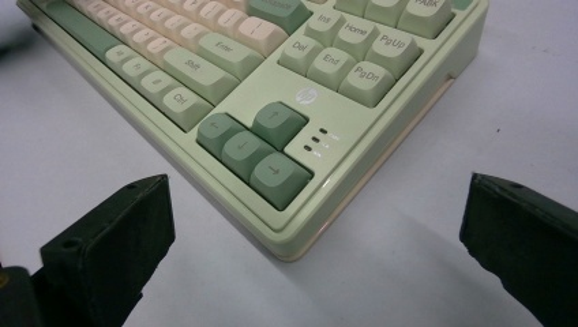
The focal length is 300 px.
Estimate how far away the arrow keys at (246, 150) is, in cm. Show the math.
Actual size ≈ 1.6 cm
Opposite edges: (231, 168), (258, 138)
Size in the image = √((258 − 231)² + (168 − 138)²) = 40 px
Distance from the camera = focal length × actual size ÷ size in the image = 300 × 1.6 ÷ 40 = 12.0 cm
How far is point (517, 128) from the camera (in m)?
0.132
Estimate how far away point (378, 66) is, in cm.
12.5
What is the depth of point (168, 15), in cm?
18.9
